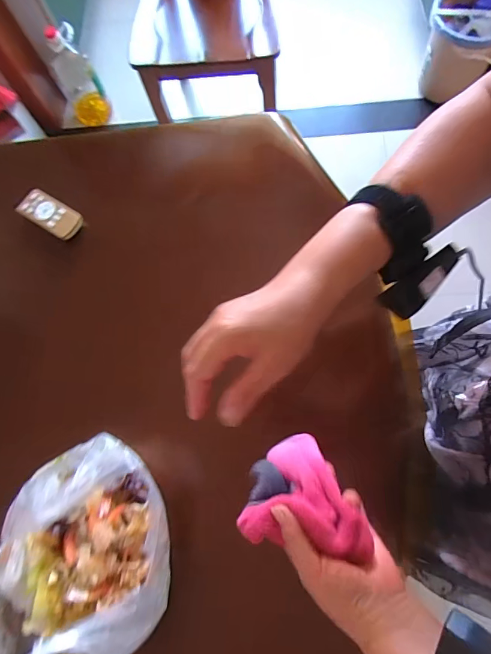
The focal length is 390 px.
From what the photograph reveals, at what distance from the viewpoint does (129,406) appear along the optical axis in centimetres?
60.3

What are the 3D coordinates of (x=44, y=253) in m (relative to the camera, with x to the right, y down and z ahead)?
(-0.314, -0.115, 0.604)

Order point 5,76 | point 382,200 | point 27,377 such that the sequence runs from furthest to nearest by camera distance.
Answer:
point 5,76
point 27,377
point 382,200

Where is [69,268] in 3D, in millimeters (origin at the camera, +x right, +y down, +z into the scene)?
(-279, -93, 614)

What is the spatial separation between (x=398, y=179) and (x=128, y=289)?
18.33 inches

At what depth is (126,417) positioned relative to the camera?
0.598 metres

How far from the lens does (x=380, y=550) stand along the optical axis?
13.37 inches

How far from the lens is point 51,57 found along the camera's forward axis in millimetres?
1362

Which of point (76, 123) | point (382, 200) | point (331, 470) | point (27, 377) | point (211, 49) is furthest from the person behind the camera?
point (76, 123)

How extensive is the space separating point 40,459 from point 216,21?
1184mm

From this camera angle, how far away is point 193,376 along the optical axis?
298 millimetres

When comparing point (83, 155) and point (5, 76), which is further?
point (5, 76)

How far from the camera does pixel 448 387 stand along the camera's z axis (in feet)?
1.334

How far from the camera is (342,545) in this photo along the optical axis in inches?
12.71

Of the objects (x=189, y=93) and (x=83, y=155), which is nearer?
(x=83, y=155)

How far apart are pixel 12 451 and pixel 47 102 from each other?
1.453 meters

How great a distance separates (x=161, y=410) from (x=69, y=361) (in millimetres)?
162

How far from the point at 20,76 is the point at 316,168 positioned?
1.330 metres

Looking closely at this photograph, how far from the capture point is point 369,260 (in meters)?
0.283

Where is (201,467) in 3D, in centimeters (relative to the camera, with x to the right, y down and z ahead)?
(-6.6, 21.3, 58.6)

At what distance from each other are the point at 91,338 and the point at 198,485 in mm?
281

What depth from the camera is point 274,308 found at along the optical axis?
279 millimetres

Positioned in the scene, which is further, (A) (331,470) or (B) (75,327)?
(B) (75,327)
